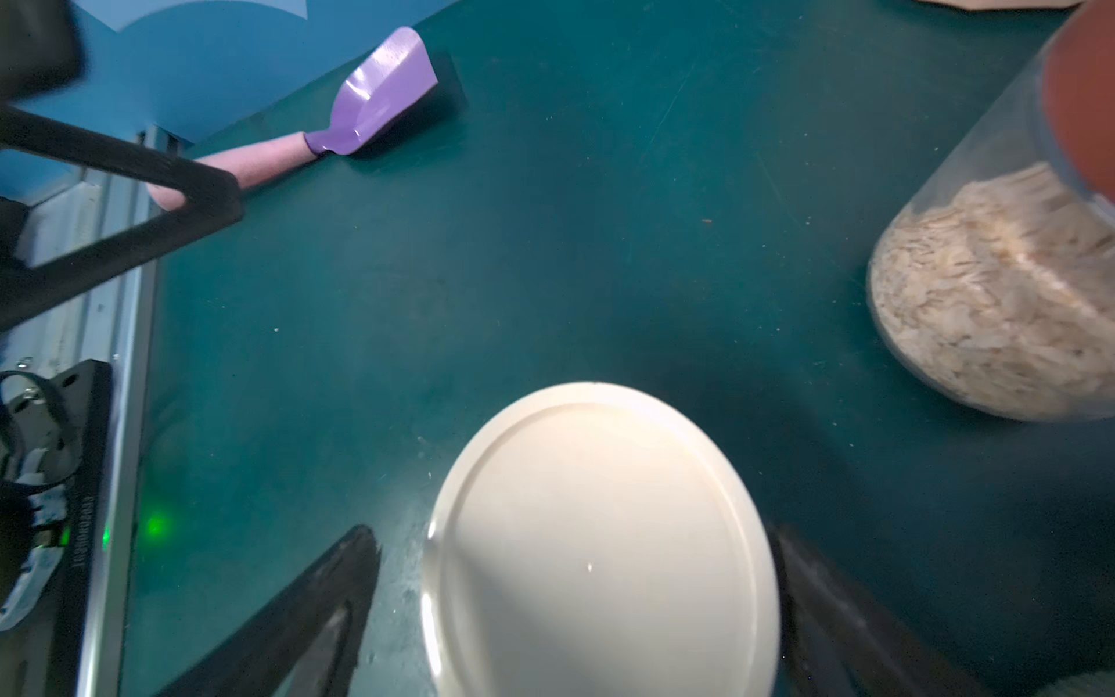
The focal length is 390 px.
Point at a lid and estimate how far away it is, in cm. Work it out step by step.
Location: (603, 542)
Edges: (426, 539), (767, 539)
Apparent size = 767 - 426 = 341 px
Real size ≈ 7.3 cm
Depth = focal length * real size / apparent size = 390 * 7.3 / 341 = 8.3 cm
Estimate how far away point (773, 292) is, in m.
0.175
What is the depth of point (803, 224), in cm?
18.3
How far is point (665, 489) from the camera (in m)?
0.083
